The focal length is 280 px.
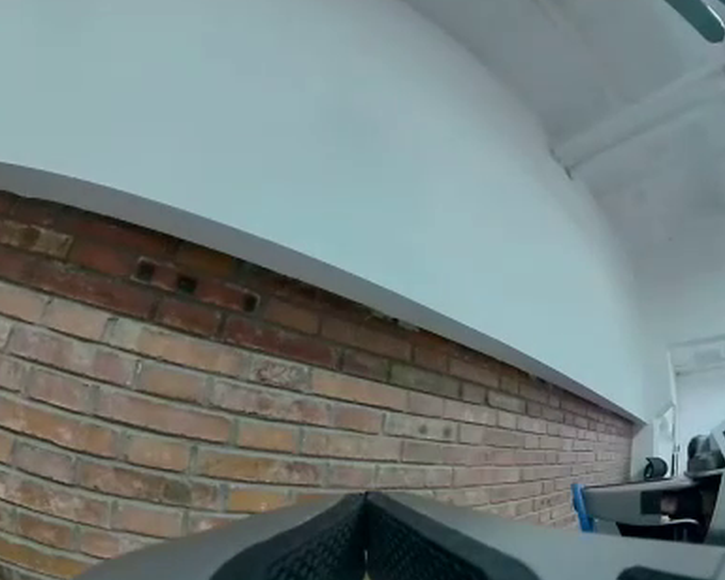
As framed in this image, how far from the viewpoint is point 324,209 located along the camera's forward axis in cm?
50.0

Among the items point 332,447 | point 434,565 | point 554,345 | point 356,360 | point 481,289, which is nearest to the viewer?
point 434,565

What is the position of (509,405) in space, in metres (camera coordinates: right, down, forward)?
(0.493, 0.364, 0.826)

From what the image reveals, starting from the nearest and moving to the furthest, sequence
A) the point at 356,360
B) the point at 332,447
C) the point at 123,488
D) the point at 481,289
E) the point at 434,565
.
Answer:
the point at 434,565
the point at 123,488
the point at 332,447
the point at 356,360
the point at 481,289

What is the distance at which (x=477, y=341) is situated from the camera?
685 mm

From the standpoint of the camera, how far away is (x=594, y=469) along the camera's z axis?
1.134m

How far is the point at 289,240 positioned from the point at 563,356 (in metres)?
0.941

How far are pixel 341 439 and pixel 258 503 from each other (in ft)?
0.665

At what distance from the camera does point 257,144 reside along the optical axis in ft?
1.564

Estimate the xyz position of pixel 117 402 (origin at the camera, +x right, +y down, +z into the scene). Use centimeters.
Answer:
(-39.7, 15.8, 34.6)

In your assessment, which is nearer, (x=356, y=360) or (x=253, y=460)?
(x=253, y=460)

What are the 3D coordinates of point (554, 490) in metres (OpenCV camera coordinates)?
(0.825, 0.789, 0.860)

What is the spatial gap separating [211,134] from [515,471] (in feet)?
3.899

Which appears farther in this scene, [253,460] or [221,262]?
[221,262]

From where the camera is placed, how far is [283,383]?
0.497 m

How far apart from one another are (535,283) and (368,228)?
0.636 m

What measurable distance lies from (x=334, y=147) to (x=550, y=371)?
34.79 inches

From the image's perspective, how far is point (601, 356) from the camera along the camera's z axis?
3.626 feet

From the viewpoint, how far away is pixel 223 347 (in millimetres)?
467

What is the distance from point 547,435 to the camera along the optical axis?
915 mm

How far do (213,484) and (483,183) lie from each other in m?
1.031

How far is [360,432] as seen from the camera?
21.19 inches
